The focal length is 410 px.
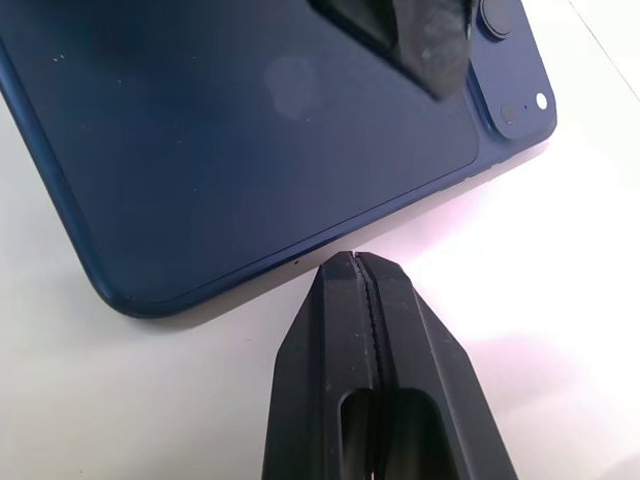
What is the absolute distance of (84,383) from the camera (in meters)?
0.087

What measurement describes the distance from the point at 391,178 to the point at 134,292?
0.072 m

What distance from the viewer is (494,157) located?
138 millimetres

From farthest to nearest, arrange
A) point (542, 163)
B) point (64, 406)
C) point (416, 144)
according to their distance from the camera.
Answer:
1. point (542, 163)
2. point (416, 144)
3. point (64, 406)

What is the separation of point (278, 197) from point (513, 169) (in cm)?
10.4

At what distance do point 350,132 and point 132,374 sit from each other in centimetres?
8.0

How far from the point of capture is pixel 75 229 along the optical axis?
3.34 inches

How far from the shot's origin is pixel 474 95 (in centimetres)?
13.2

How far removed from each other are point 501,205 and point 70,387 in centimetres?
14.1

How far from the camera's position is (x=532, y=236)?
0.478 ft

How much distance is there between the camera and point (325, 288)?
7.3cm

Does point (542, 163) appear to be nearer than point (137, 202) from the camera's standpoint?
No

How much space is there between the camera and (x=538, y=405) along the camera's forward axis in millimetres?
120

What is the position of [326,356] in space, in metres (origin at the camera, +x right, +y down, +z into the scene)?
(0.001, 0.017, 0.060)

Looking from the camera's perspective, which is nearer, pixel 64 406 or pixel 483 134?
pixel 64 406

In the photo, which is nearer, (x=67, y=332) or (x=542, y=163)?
(x=67, y=332)

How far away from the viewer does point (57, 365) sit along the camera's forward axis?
86 mm

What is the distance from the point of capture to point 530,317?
131mm

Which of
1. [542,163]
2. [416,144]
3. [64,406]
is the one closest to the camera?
[64,406]

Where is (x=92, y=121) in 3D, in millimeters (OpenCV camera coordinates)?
(-50, -26, 88)

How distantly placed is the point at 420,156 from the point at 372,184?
0.020 metres

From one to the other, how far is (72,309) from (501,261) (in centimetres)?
12.5

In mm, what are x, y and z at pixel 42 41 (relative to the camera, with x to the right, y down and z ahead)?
(-60, -43, 87)
